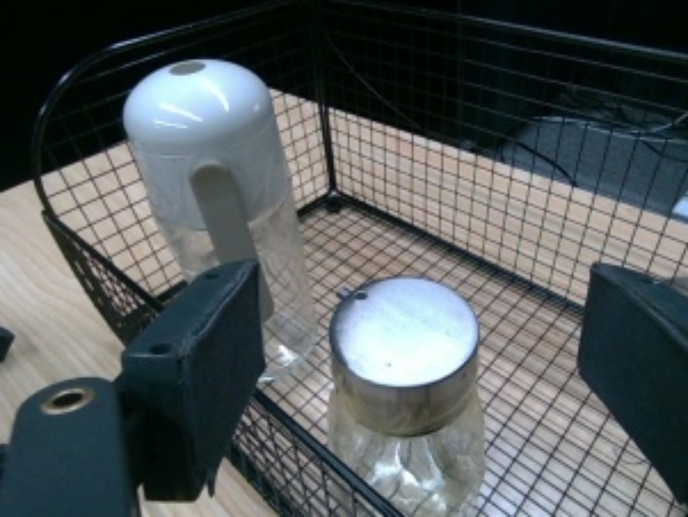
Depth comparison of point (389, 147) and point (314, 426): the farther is point (389, 147).
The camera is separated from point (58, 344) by 33.6 cm.
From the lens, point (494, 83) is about 144.5 cm away.
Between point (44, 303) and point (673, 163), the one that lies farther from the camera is point (673, 163).
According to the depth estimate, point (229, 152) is 19.0 cm from the camera.
